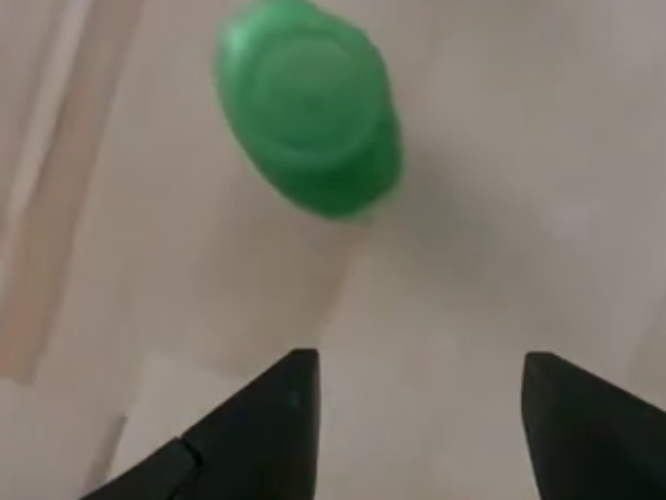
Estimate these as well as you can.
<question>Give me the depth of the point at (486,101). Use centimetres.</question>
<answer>19.1</answer>
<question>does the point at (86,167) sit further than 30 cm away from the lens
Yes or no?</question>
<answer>No</answer>
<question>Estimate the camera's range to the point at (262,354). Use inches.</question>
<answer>7.7</answer>
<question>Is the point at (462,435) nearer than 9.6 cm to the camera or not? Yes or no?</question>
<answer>No</answer>
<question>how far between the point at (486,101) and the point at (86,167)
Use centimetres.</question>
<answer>11.1</answer>
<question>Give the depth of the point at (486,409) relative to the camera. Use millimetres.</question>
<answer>202</answer>
